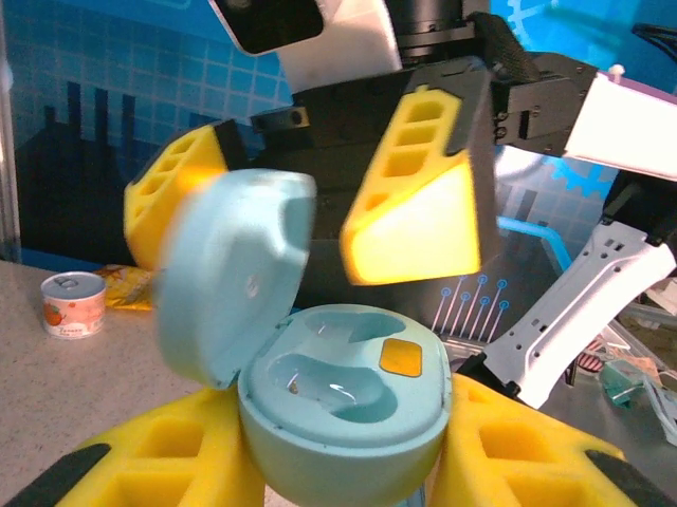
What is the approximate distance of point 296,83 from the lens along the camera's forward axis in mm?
171

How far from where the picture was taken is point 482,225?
11.0 centimetres

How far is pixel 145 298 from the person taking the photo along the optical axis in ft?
2.101

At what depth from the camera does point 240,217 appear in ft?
0.216

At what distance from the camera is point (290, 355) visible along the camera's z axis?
0.261 feet

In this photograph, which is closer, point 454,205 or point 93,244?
point 454,205

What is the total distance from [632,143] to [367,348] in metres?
0.317

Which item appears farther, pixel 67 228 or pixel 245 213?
pixel 67 228

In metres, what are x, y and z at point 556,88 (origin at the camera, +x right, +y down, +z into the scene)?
(0.121, -0.092, 0.226)

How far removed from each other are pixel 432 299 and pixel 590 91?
1.709ft

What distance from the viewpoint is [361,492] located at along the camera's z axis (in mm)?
62

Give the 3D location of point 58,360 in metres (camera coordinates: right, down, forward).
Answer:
(-0.347, 0.134, 0.506)

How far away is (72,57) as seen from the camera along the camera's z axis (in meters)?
0.619

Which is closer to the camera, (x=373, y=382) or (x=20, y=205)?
(x=373, y=382)

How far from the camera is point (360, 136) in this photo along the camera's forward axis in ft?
0.542

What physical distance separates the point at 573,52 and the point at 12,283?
3.013 feet

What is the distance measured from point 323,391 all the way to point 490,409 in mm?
30

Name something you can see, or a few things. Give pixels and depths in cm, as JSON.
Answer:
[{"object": "pale blue charging case", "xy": [344, 406], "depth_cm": 7.2}, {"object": "lid", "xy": [231, 277], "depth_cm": 6.5}, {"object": "small can", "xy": [74, 304], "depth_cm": 52.6}]
